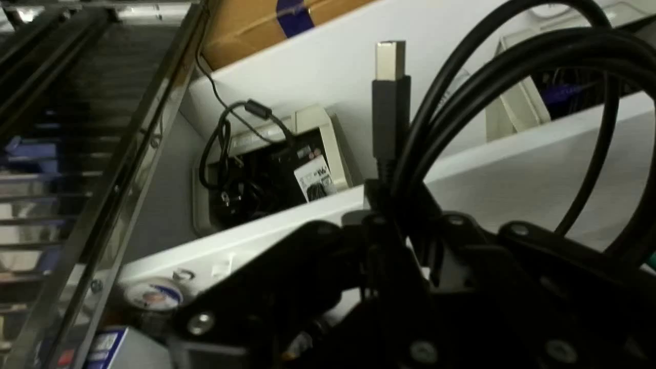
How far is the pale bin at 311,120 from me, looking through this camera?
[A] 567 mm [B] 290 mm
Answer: A
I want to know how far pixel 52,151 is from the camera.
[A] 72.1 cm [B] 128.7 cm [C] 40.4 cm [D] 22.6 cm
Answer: C
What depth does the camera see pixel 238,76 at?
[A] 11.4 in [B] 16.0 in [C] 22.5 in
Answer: C
